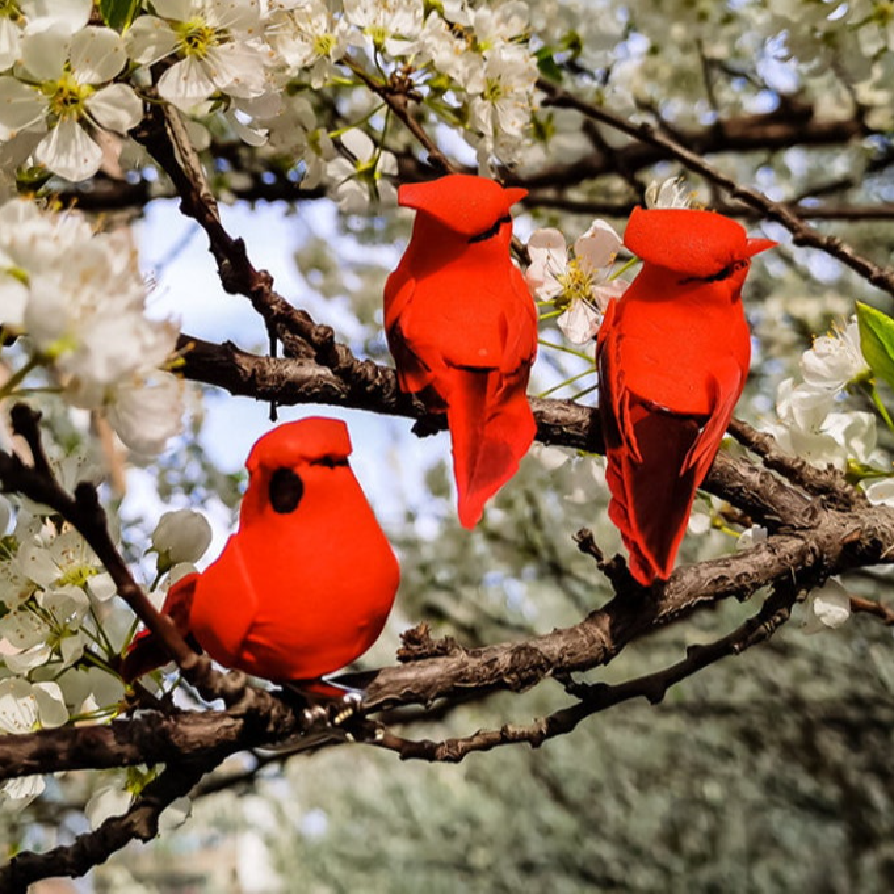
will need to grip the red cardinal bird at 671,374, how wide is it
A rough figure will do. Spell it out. Forty-three millimetres
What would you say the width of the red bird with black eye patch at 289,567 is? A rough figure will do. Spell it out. Forty-five millimetres
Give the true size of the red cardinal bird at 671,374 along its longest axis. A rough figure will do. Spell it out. One hundred nine millimetres
